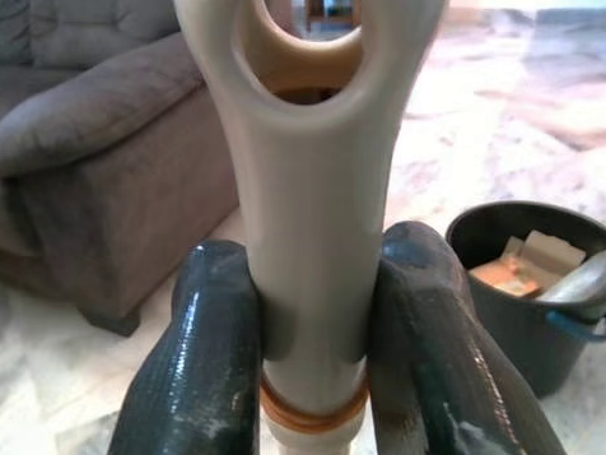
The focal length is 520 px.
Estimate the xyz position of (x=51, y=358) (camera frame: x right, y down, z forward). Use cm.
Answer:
(-54.9, 28.6, 109.8)

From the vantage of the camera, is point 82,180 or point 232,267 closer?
point 232,267

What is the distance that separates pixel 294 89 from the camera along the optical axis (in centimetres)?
7.2

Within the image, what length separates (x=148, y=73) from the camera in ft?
3.189

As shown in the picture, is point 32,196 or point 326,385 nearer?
point 326,385

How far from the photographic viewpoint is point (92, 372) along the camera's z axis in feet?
3.472

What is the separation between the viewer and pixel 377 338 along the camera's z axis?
0.084 metres

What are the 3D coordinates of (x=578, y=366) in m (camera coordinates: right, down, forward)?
(0.516, 0.261, 1.004)

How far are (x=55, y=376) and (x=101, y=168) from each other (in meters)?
0.486

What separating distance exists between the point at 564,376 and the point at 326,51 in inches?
40.17

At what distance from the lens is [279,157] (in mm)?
64

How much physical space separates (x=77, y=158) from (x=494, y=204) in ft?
2.446

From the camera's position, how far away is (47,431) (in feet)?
3.125

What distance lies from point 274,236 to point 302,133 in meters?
0.018

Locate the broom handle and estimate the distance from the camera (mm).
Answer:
(312,186), 66 mm

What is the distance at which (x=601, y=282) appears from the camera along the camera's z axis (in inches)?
33.87

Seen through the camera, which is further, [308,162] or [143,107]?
[143,107]

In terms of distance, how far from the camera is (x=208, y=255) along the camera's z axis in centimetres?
9.1
